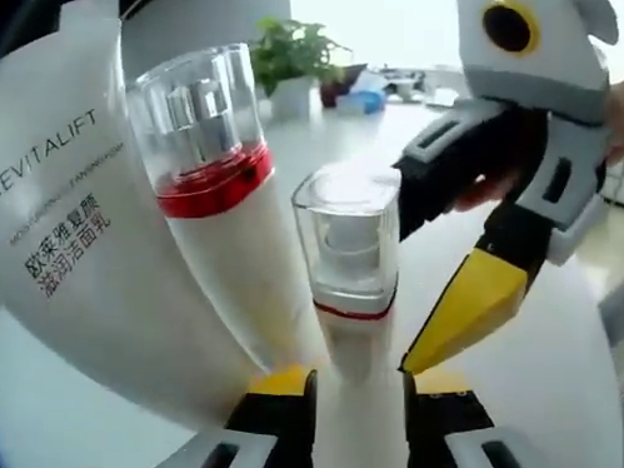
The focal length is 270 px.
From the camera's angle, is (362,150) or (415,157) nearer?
(415,157)

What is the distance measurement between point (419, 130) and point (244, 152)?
0.54 m

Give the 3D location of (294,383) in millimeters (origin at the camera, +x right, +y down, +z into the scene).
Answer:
(-8, 57, 90)

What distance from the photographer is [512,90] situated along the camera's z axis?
0.283 feet

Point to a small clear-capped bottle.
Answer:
[349,268]

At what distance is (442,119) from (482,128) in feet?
0.08

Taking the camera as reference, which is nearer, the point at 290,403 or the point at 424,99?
the point at 290,403

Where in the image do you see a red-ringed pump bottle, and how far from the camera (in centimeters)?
(218, 199), 7.6 centimeters

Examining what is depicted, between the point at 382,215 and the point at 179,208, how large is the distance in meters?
0.06

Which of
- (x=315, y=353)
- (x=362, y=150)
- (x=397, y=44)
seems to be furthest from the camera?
(x=397, y=44)

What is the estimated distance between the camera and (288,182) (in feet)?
1.22

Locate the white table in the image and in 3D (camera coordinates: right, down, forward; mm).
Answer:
[524, 362], at (134, 81, 114)

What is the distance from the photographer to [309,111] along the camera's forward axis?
809 mm

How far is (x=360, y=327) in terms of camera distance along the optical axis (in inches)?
3.27

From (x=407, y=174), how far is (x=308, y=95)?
0.78 m

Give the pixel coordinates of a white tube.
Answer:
(74, 237)

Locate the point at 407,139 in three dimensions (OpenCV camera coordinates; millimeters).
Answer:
(178, -187, 470)

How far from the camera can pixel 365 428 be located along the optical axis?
0.11m

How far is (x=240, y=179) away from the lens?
3.17 inches

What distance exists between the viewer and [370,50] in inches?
66.39

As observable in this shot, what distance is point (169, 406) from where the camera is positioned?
5.5cm
